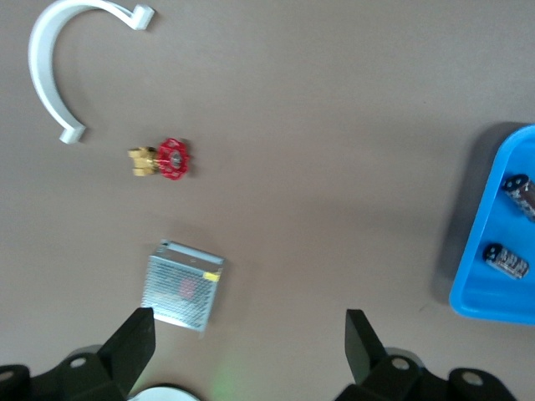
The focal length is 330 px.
Relative to the hand, does the small dark round capacitor near (498, 256) fall on the left or right?
Options: left | right
=> right
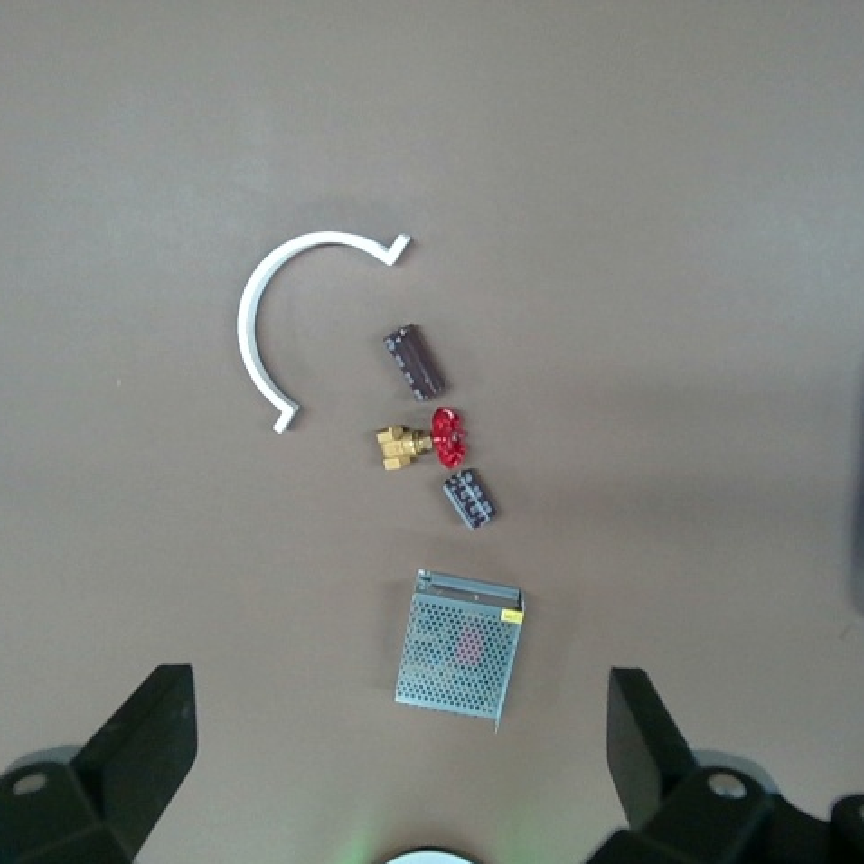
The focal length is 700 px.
Relative to the hand, does the red valve fall on the left or right?
Options: right | left
=> right
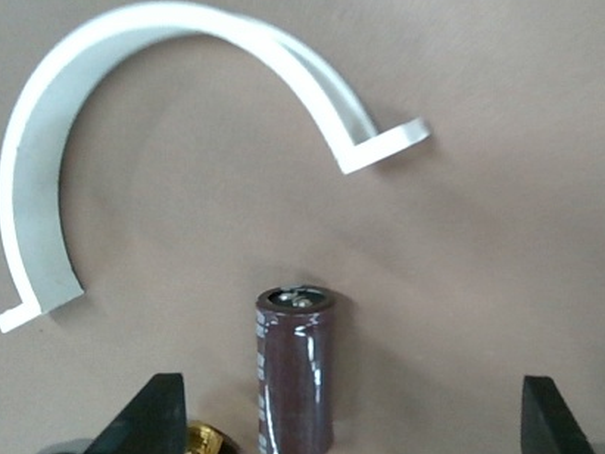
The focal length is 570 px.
Relative to the hand, does the dark brown capacitor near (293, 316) fall on the left or right?
Options: right | left
=> left
